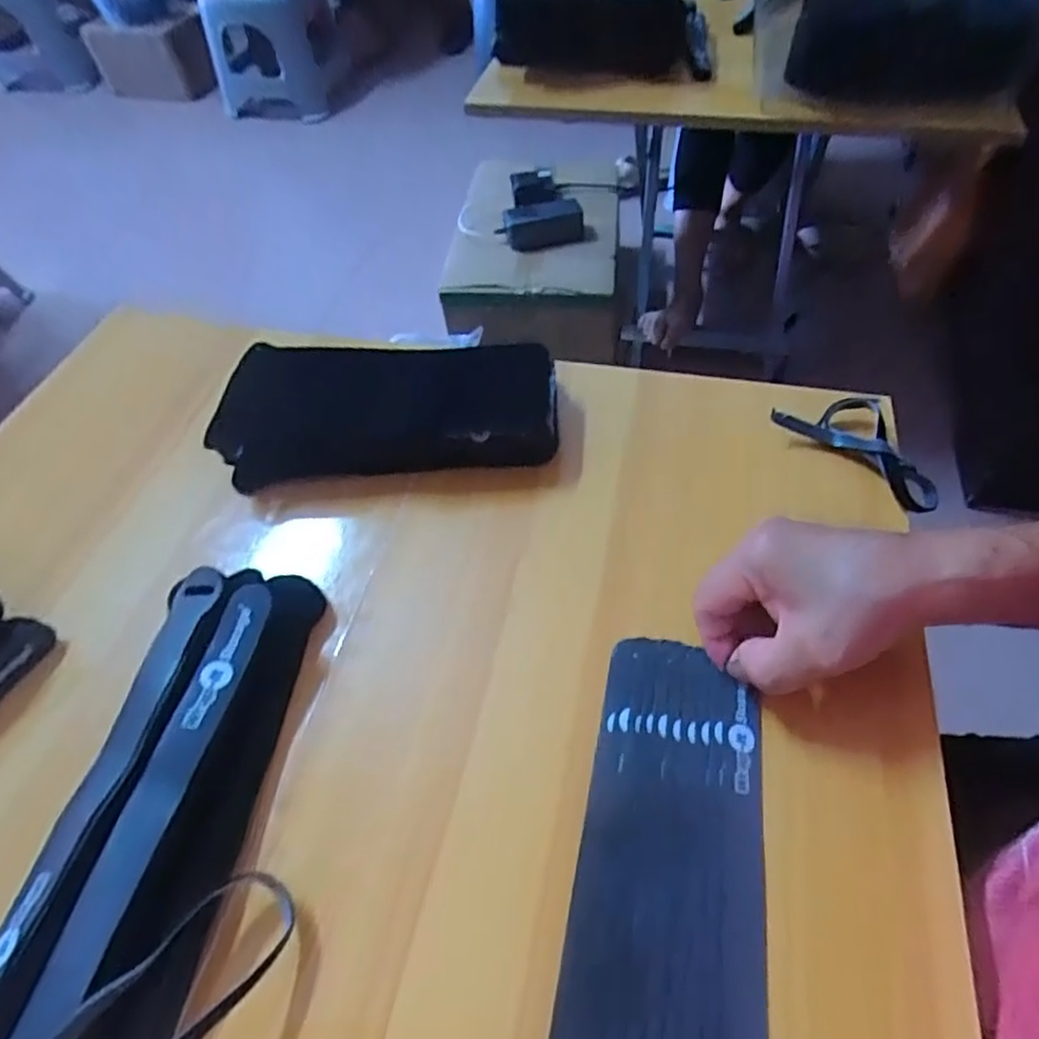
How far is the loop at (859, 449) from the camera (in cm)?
42.0
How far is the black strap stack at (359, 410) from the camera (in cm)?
42.8
